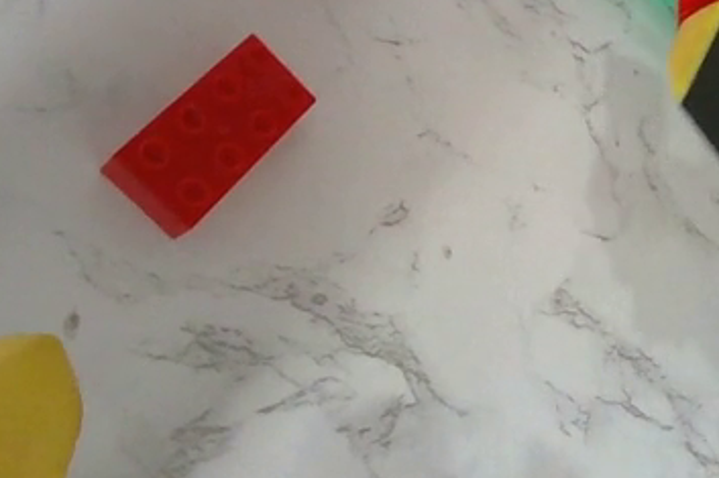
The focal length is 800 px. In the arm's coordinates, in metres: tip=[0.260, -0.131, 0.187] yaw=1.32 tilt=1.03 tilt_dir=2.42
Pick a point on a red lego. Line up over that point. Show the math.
Red lego: at (206, 141)
Where the gripper would land: (109, 402)
Offset right in the picture ~ 0.011 m
Offset up in the picture ~ 0.077 m
Picture right, in the arm's axes = (cos(yaw), sin(yaw)) = (cos(1.32), sin(1.32)) = (0.248, 0.969)
Picture up, in the arm's axes = (-sin(yaw), cos(yaw)) = (-0.969, 0.248)
Move = offset right * picture right + offset up * picture up = 0.011 * (0.248, 0.969) + 0.077 * (-0.969, 0.248) = (-0.072, 0.030) m
New position = tip + move = (0.260, -0.131) + (-0.072, 0.030) = (0.188, -0.101) m
Distance to move = sqrt((-0.072)**2 + 0.030**2) = 0.078 m
Lined up to begin with (within 0.02 m)? 0.078 >= 0.02, so no
